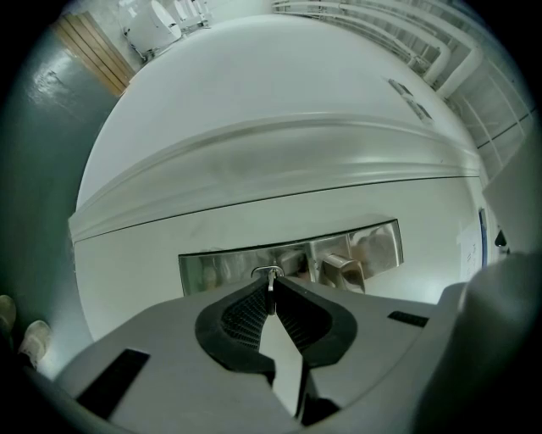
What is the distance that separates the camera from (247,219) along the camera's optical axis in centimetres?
16.0

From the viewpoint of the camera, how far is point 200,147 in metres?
0.160

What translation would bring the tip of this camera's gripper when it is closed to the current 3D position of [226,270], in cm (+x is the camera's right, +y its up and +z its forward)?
(-6.4, -1.5, 3.9)

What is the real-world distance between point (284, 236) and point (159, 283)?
216 mm

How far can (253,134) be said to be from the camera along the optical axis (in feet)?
0.509

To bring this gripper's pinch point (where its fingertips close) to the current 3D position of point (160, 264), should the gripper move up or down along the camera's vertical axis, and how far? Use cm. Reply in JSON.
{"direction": "down", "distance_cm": 2.4}

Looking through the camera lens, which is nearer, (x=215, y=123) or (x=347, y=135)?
(x=347, y=135)

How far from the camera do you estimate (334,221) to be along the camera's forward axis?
0.499ft

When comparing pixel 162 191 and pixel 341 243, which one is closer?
pixel 341 243

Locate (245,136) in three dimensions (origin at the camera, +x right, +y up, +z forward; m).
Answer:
(-0.035, 0.108, 0.156)

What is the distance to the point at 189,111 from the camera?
0.197m

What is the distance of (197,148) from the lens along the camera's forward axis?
0.525 feet

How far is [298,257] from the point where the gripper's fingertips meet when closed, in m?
0.042

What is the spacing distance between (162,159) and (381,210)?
35.1cm

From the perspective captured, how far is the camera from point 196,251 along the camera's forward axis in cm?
15.7

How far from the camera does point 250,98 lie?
0.188m

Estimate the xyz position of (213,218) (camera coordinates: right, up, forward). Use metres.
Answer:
(-0.076, -0.003, 0.163)

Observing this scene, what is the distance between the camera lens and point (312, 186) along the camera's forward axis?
161mm

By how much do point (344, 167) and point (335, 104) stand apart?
0.392ft

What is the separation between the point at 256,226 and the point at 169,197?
0.474 feet

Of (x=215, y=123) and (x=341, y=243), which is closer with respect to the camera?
(x=341, y=243)

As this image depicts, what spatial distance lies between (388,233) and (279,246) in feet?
0.503

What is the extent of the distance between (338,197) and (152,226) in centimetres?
29.1

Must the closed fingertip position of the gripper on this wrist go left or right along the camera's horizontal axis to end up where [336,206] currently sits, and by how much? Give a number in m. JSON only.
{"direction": "right", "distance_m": 0.078}

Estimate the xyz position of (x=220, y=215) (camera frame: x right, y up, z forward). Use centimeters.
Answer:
(-6.7, 0.0, 16.3)
